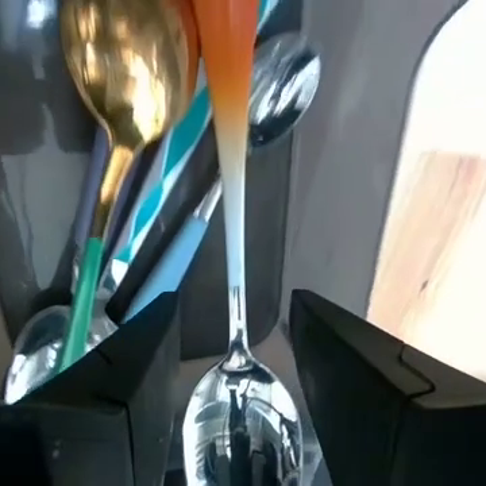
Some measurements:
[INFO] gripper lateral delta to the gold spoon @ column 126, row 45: 30 mm left
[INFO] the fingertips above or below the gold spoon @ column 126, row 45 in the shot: below
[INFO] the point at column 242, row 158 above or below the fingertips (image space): above
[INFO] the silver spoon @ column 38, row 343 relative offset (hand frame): 74 mm left, then 40 mm down, then 47 mm forward
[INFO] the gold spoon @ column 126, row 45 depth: 110 mm
